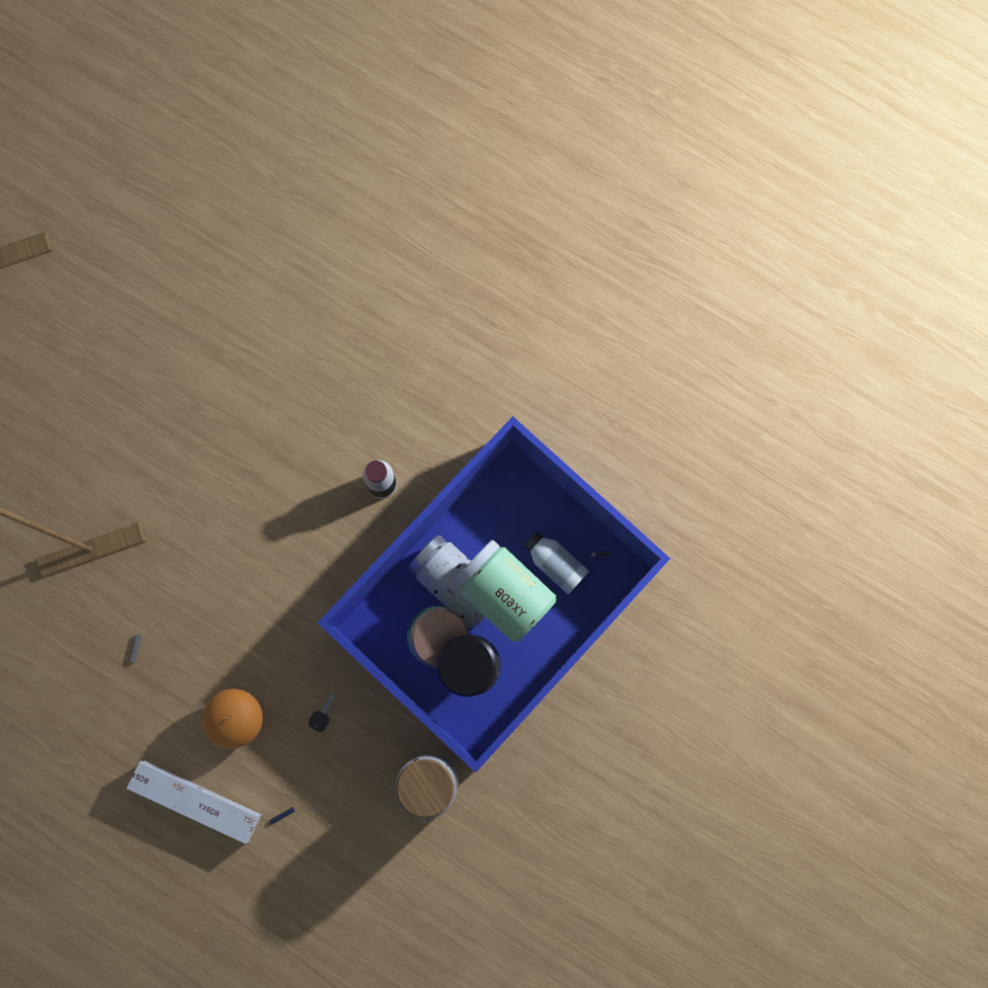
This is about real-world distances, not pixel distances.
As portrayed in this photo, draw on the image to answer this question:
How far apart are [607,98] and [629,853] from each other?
115.1 centimetres

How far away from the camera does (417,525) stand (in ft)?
6.375

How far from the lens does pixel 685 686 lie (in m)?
2.027

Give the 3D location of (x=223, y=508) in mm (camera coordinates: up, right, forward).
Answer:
(-21, -403, 2067)

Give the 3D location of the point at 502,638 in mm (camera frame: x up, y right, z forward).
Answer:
(-212, 12, 2035)

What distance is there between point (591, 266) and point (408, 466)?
41.9 cm

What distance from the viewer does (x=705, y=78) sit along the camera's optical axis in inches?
85.84

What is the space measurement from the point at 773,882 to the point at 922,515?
1.913 feet

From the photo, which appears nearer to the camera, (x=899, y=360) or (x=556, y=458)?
(x=556, y=458)

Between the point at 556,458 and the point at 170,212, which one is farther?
the point at 170,212

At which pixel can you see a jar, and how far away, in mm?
(442, 575), 1978 mm

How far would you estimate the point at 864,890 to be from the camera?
1.982 m

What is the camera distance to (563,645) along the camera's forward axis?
2.033 metres

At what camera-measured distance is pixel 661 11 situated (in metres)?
2.198

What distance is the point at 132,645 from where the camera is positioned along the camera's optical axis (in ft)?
6.674

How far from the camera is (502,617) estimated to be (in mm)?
1900

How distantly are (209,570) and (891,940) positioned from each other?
1.118 meters
